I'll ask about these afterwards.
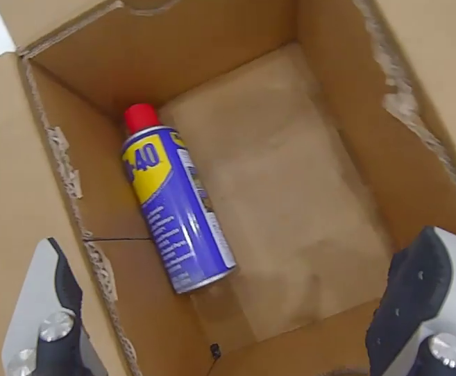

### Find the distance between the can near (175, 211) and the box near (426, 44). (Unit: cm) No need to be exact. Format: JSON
{"result_cm": 23}

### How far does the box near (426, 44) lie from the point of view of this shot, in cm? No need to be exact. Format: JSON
{"result_cm": 20}

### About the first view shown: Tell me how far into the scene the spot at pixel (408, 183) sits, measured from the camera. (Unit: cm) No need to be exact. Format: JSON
{"result_cm": 25}

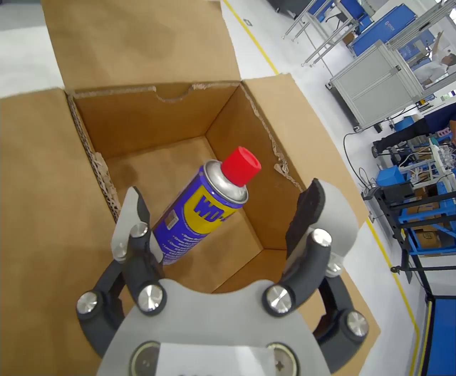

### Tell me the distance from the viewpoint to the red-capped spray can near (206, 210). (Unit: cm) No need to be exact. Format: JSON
{"result_cm": 18}

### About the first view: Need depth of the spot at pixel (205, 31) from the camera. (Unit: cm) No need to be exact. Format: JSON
{"result_cm": 31}

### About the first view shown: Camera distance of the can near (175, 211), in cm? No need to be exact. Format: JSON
{"result_cm": 31}

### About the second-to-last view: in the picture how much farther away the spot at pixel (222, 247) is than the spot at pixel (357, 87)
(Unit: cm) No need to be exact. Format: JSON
{"result_cm": 4}

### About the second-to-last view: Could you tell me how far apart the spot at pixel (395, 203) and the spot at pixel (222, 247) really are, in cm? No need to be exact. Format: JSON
{"result_cm": 16}

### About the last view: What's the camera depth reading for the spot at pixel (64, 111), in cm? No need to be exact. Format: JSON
{"result_cm": 14}

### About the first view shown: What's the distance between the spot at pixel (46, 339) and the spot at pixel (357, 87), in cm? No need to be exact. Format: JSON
{"result_cm": 27}

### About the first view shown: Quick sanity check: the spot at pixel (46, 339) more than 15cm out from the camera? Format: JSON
{"result": false}

